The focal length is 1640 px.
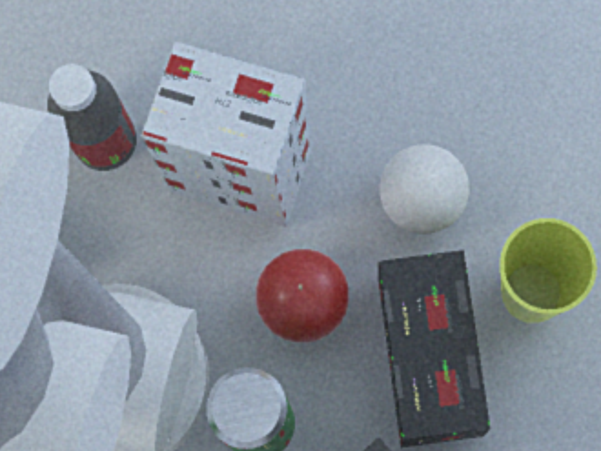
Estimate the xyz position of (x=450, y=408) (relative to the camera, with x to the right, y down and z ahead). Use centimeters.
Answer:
(10.5, 12.7, 114.8)

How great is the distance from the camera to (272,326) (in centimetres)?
119.4

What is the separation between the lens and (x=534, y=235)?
1.159 metres

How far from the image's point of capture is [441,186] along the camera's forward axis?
1.189 m

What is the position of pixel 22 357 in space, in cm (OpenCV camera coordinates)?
(-11.8, 5.6, 71.4)

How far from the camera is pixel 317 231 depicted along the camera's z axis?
4.106 ft

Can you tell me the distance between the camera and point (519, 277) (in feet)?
4.049

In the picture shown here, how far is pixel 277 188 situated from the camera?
112.6cm

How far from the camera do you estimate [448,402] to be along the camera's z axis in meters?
1.149

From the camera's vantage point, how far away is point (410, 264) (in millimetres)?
1169

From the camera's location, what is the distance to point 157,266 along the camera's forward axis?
1251 mm
